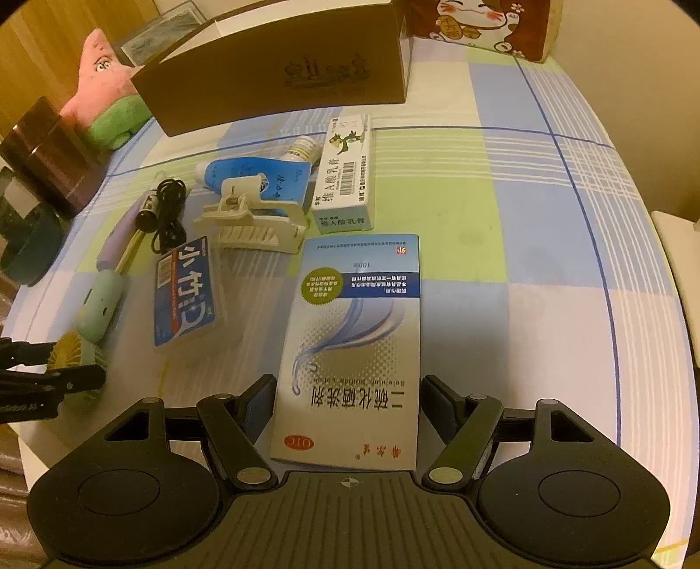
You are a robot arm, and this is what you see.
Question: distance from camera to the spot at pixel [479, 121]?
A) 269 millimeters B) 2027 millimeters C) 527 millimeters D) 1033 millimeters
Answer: A)

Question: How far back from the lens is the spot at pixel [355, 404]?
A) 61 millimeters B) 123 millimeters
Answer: B)

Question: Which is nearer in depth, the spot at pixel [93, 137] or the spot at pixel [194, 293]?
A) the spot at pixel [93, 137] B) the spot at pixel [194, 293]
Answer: B)

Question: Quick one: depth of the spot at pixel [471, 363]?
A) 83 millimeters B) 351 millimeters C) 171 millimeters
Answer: C)

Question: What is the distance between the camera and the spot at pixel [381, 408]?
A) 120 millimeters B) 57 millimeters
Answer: A)

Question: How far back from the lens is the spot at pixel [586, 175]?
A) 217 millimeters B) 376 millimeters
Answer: A)

